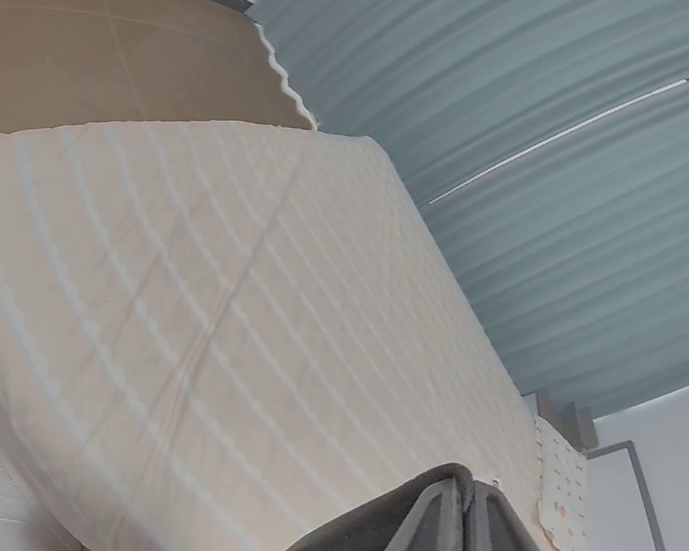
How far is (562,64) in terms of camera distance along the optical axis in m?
1.269

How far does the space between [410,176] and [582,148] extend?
2.893 ft

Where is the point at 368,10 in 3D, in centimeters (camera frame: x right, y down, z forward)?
(3.0, -140.3, 163.2)

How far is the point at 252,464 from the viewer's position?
1.511 feet

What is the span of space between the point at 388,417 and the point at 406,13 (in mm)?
1859

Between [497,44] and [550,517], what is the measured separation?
2.133 metres

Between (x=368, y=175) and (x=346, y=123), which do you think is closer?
(x=368, y=175)

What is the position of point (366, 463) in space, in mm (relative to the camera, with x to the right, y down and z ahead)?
(25, 356, 610)

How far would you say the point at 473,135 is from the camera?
5.167ft

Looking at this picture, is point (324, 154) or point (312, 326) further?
point (324, 154)

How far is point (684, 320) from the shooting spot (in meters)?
1.256

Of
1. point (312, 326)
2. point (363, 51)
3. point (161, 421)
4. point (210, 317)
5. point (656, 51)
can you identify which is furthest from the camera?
point (363, 51)

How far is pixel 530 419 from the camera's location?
1.458 meters

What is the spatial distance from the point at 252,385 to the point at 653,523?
1.700 m

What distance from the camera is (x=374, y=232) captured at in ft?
3.556

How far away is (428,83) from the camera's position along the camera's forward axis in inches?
63.21

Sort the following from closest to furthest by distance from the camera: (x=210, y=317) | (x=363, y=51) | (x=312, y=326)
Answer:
(x=210, y=317)
(x=312, y=326)
(x=363, y=51)

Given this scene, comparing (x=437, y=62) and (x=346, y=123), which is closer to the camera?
(x=437, y=62)

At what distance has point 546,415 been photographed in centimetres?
166.3

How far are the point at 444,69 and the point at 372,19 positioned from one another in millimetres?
497

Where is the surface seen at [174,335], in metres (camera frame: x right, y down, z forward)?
(-0.241, 0.078, 0.483)

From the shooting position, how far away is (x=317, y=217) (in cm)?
88.5

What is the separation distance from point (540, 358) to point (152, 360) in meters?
1.939
